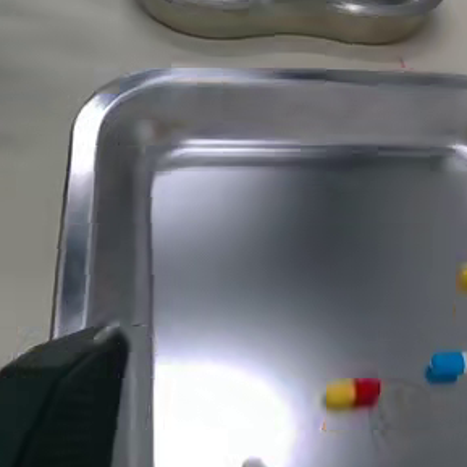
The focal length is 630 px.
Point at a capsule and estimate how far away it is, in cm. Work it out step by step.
Location: (348, 393)
Endpoints: (325, 394), (378, 394)
Apparent size = 378 - 325 = 53 px
Physical size ≈ 2.0 cm
Depth = focal length · physical size / apparent size = 630 · 2.0 / 53 = 23.8 cm
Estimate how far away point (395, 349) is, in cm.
24.1
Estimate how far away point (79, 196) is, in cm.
22.9
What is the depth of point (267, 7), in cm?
32.3
